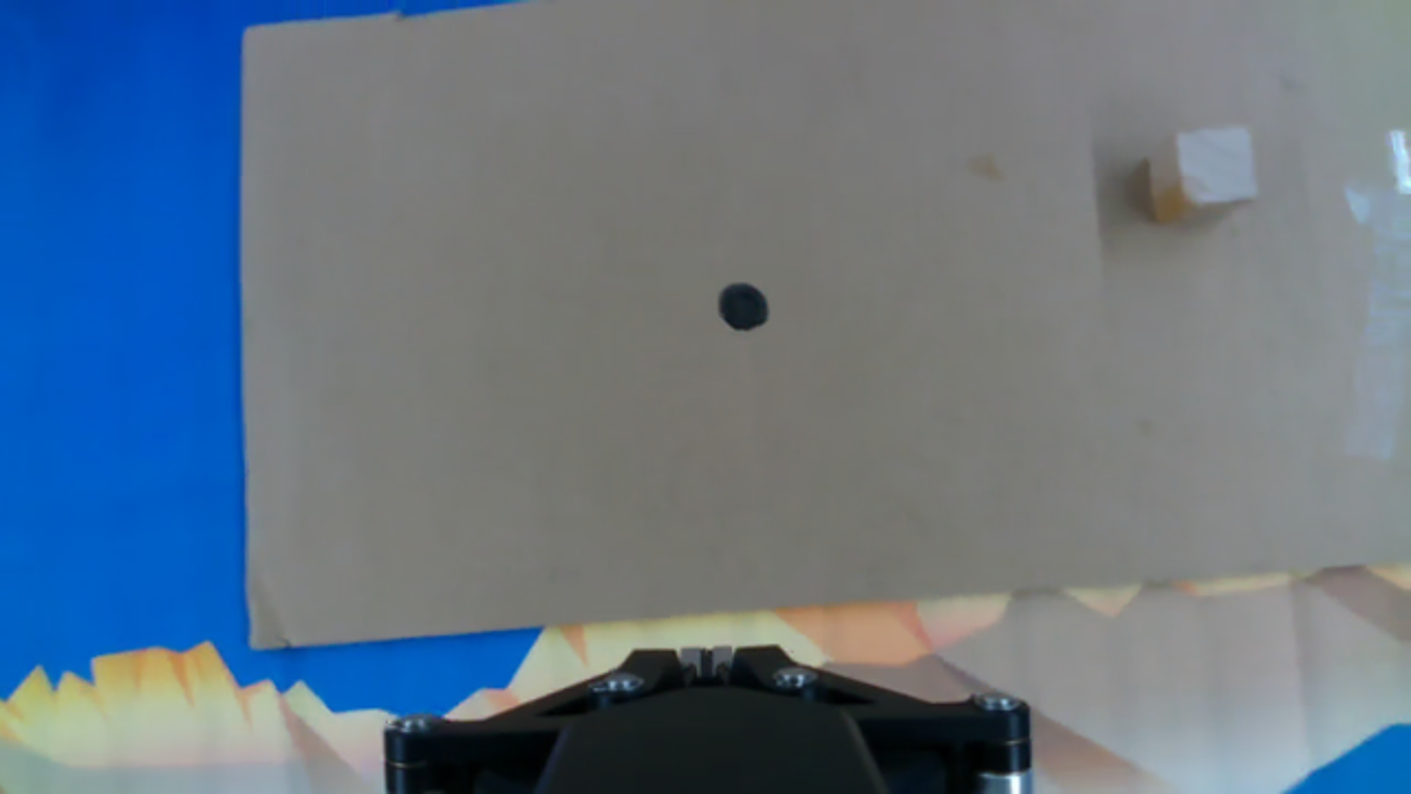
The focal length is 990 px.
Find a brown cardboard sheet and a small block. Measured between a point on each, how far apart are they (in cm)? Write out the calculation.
Brown cardboard sheet: pixel (1030, 404), depth ≈ 43.6 cm
Small block: pixel (1202, 162), depth ≈ 41.1 cm
Difference across the image ≈ 11.7 cm
Depth difference = 43.6 - 41.1 = 2.5 cm
Distance = sqrt(difference across the image^2 + depth difference^2) = sqrt(11.7^2 + 2.5^2) = 12.0 cm
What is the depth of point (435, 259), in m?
0.45
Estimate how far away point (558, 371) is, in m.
0.45
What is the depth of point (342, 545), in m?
0.44
